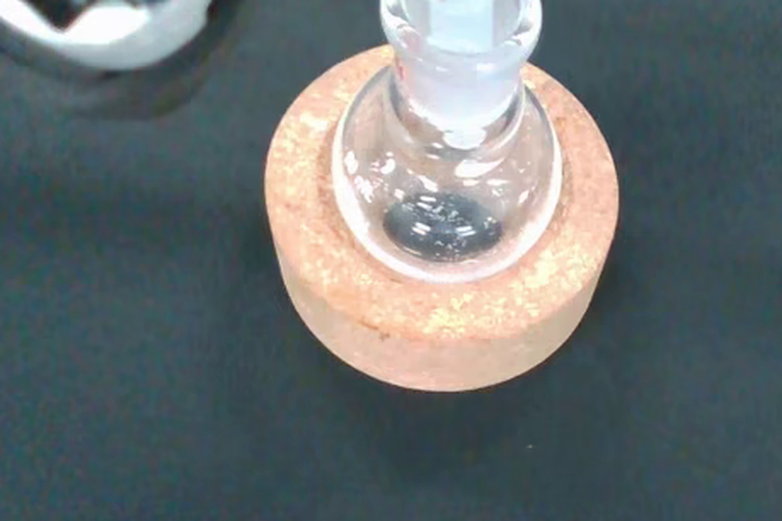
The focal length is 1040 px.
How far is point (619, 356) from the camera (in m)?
0.251
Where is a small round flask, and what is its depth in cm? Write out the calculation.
Position in the image: (447, 162)
Edge pixels: (341, 120), (549, 120)
Size in the image = 549 - 341 = 208 px
True size ~ 4.4 cm
Depth = focal length * true size / size in the image = 1040 * 4.4 / 208 = 22.0 cm
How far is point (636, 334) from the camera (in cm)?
25.4
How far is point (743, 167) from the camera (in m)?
0.276
